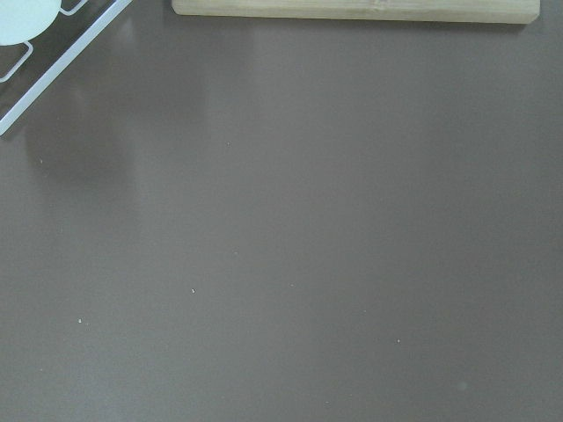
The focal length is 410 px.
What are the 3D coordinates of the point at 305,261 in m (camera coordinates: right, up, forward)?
(0.022, -0.044, 0.376)

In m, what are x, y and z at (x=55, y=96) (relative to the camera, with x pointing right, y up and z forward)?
(-0.209, 0.109, 0.378)

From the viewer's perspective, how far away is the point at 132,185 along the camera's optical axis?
37.8cm

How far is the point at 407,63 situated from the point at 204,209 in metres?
0.229

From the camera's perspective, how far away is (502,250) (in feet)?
1.228

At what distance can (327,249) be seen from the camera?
0.376 m

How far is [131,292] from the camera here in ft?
1.240

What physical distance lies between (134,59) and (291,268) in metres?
0.242

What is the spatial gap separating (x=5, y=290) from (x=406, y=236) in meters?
0.375

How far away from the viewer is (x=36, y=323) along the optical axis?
1.245 feet

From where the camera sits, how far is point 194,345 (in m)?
0.377

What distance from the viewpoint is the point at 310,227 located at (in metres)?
0.376

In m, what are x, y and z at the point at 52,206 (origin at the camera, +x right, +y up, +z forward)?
(-0.213, 0.007, 0.379)

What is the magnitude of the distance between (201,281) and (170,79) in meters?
0.189

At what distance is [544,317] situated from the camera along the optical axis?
37.4 centimetres

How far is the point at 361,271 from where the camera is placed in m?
0.375

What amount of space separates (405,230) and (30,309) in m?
0.354

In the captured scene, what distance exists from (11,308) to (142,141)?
0.647 feet
